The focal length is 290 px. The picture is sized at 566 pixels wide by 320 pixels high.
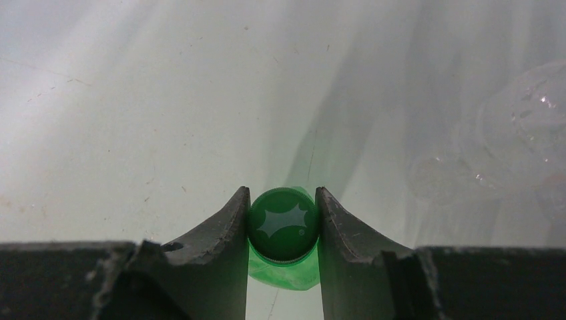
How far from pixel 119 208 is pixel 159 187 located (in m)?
0.042

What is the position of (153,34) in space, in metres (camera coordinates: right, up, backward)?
(-0.163, 0.157, -0.354)

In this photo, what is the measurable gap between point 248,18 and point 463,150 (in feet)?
0.987

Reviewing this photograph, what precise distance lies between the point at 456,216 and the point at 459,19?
0.267 m

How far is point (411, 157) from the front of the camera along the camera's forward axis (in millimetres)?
306

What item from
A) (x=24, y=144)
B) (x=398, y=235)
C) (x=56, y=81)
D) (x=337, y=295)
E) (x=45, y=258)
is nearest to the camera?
(x=45, y=258)

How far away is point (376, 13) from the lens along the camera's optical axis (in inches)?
14.77

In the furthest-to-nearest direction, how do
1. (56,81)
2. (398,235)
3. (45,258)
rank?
1. (56,81)
2. (398,235)
3. (45,258)

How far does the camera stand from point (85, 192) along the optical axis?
284mm

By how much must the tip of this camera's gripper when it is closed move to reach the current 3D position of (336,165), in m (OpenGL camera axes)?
(0.054, 0.012, -0.151)

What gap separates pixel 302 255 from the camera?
11.4cm

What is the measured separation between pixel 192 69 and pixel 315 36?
0.512ft

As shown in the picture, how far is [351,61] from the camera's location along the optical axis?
0.347 m

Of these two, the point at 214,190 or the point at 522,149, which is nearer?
the point at 214,190

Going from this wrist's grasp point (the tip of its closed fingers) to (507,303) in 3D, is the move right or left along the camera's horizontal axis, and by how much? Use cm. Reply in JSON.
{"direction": "right", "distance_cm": 2.5}

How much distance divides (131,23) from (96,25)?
0.140ft

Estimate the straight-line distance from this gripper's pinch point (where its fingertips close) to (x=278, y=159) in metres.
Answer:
0.153

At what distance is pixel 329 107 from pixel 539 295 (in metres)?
0.303

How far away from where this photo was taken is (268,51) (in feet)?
1.146

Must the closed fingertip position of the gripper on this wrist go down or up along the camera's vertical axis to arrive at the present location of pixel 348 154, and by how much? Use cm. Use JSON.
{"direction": "up", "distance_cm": 2.4}

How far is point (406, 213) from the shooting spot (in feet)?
0.936

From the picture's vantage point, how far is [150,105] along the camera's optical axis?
31.9 cm

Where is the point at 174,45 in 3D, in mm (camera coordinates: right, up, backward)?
(-136, 141, -349)

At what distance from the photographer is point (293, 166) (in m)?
0.299

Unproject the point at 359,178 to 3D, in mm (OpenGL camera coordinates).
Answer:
(76, -18, -296)

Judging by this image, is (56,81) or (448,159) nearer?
(448,159)

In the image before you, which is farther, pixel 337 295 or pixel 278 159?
pixel 278 159
